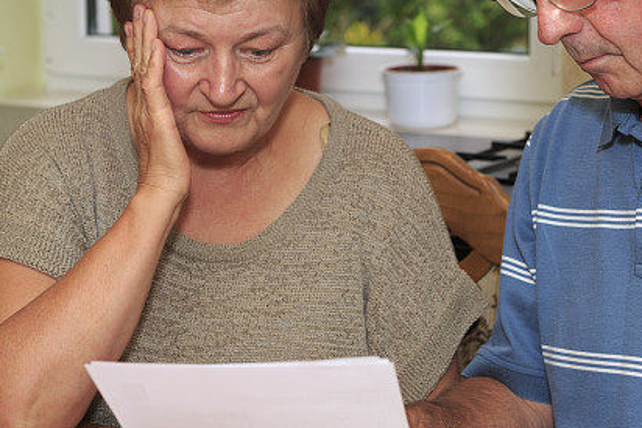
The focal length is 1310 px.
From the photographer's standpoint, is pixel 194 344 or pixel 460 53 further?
pixel 460 53

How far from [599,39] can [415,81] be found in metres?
1.34

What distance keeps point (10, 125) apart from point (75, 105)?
3.78 ft

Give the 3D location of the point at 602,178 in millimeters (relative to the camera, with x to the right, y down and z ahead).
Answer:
(289, -37, 1327)

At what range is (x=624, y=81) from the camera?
120cm

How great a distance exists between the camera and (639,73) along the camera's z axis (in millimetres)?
1192

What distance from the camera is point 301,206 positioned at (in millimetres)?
1538

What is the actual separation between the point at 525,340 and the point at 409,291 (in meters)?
0.18

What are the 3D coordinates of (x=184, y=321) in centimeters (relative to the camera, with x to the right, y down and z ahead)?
(-16, 12, 151)

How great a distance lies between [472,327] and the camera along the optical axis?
158cm

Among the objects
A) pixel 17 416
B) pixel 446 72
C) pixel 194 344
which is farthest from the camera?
pixel 446 72

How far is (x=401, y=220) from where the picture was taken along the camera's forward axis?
1.55 metres

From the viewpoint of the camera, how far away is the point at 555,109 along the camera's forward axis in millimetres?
1430

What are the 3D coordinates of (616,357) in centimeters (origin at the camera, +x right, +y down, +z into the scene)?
(29, 14, 129)

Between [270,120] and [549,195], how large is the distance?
0.34 m

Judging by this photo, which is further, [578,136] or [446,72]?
[446,72]

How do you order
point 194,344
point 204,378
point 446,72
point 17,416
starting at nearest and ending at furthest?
point 204,378 < point 17,416 < point 194,344 < point 446,72

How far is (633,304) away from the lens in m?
1.27

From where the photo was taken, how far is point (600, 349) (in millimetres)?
1302

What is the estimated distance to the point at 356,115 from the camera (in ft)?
5.41

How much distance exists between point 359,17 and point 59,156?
142 cm

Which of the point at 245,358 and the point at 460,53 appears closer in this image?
the point at 245,358

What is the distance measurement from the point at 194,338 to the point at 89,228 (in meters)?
0.17
